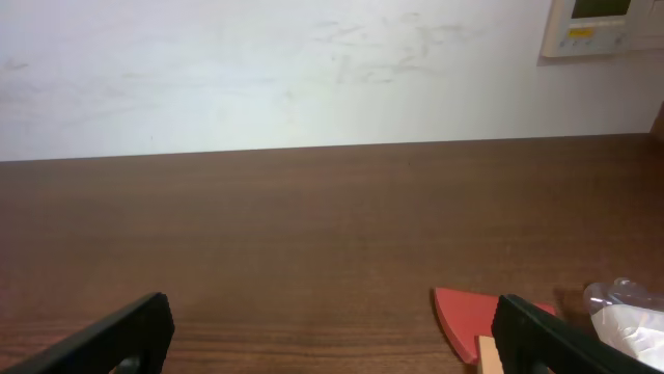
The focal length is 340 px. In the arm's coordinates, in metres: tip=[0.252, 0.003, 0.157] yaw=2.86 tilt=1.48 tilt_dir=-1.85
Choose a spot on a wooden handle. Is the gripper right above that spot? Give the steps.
Wooden handle: pixel (489, 358)
Where the gripper would land: below the picture
Gap right in the picture ≈ 0.107 m
Gap up in the picture ≈ 0.082 m
Picture right, in the arm's axes = (cos(yaw), sin(yaw)) = (cos(2.86), sin(2.86)) = (-0.961, 0.278)
Picture up, in the arm's axes = (-sin(yaw), cos(yaw)) = (-0.278, -0.961)
Move = gap right × picture right + gap up × picture up = 0.107 × (-0.961, 0.278) + 0.082 × (-0.278, -0.961) = (-0.126, -0.049) m
Goal = tip + move = (0.252, 0.003) + (-0.126, -0.049) = (0.126, -0.046) m
Length of the move = √((-0.126)² + (-0.049)²) = 0.135 m
Lined up (within 0.02 m)? 0.135 ≥ 0.02, so no
